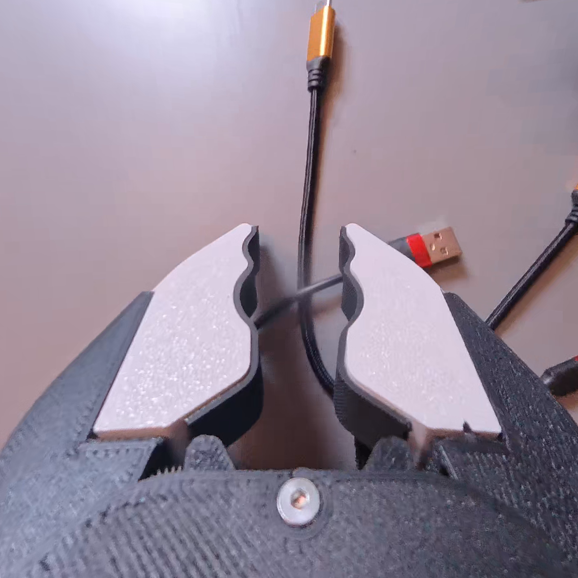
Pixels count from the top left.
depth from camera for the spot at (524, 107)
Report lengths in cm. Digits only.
13.7
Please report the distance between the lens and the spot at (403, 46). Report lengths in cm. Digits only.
14.1
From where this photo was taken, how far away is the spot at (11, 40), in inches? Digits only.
6.1
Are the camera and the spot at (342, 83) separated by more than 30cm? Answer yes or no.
no
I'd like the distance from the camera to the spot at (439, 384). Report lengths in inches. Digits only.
2.8
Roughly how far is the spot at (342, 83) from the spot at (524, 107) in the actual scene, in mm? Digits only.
75
